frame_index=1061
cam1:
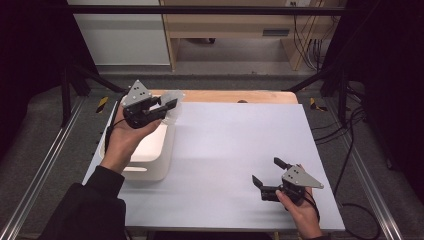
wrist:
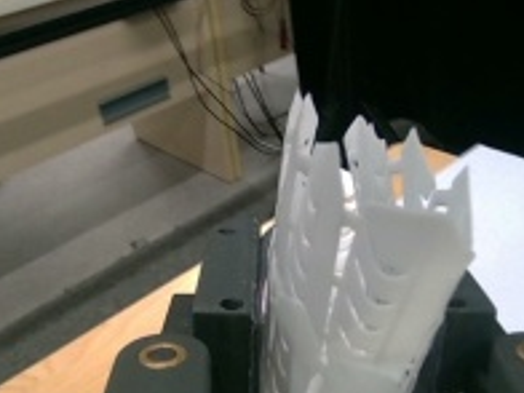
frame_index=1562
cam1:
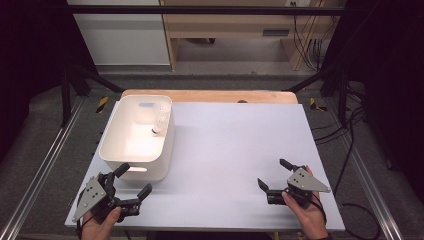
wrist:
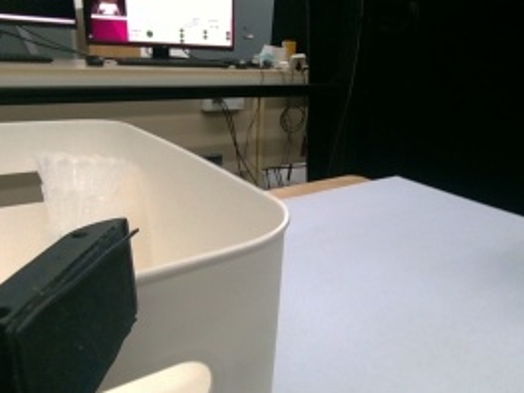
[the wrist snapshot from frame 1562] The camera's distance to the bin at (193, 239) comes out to 9.9 inches.
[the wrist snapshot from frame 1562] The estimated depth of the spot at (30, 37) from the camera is 68.6 inches.
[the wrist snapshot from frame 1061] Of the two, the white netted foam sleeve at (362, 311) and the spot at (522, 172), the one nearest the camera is the white netted foam sleeve at (362, 311).
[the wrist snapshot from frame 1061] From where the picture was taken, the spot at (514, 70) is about 52.3 inches away.
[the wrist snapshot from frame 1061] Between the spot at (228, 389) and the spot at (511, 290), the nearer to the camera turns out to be the spot at (228, 389).
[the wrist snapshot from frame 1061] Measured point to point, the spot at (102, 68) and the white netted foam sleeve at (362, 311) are 57.6 inches apart.
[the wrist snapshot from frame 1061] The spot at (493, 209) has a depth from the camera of 21.5 inches.
